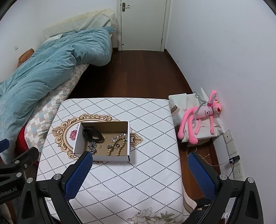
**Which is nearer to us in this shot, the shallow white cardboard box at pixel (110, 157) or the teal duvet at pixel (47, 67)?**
the shallow white cardboard box

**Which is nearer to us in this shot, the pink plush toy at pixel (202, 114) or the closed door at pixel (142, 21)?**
the pink plush toy

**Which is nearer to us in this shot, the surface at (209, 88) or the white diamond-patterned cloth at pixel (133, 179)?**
the white diamond-patterned cloth at pixel (133, 179)

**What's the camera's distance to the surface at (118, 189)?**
approx. 29.4 centimeters

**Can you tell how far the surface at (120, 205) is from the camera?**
approx. 26.1 centimeters

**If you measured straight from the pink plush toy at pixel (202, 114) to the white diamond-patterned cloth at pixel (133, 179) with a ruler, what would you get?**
approx. 68.0 centimeters

